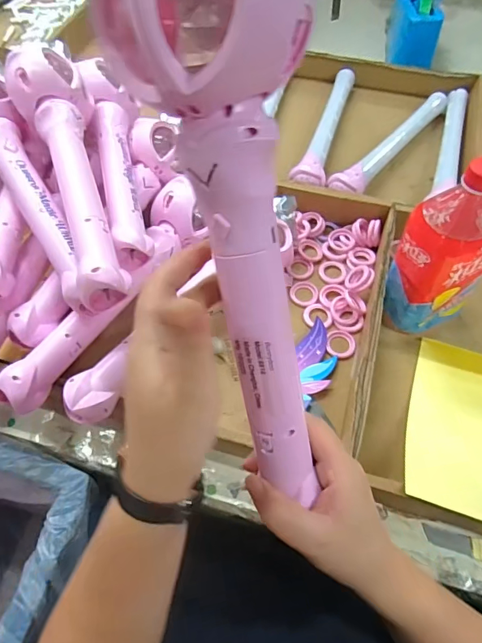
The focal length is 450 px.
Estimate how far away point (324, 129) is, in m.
0.712
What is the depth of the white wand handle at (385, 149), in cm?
70.8
